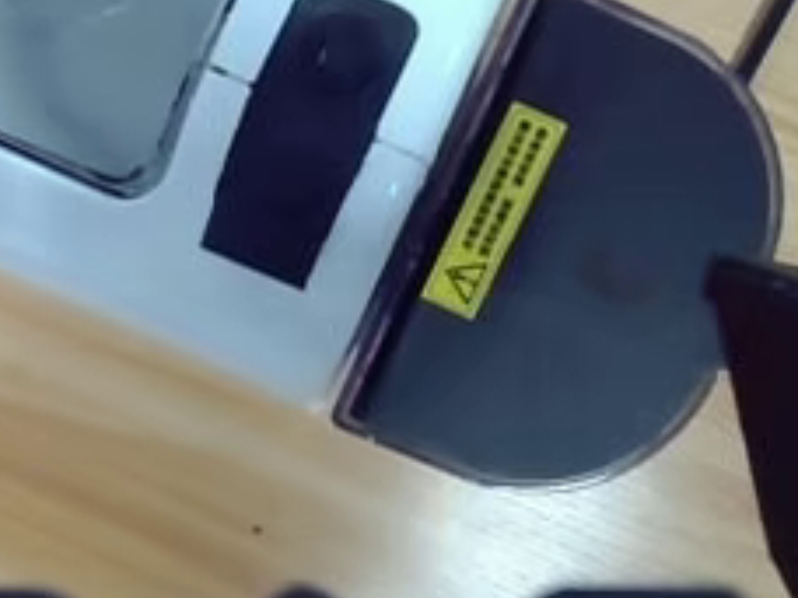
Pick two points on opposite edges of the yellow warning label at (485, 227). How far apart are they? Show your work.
True span: about 4.5 cm
Opposite edges: (448, 308), (540, 111)
Span in the image = sqrt((540 - 448)^2 + (308 - 111)^2) = 217 px
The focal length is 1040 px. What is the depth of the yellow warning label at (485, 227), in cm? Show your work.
Depth = focal length * true span / span in the image = 1040 * 4.5 / 217 = 21.6 cm
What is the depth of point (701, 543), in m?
0.39
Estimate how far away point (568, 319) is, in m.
0.22
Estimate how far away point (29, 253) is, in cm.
18.8
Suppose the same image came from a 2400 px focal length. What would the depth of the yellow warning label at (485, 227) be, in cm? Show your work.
Depth = focal length * true span / span in the image = 2400 * 4.5 / 217 = 49.8 cm
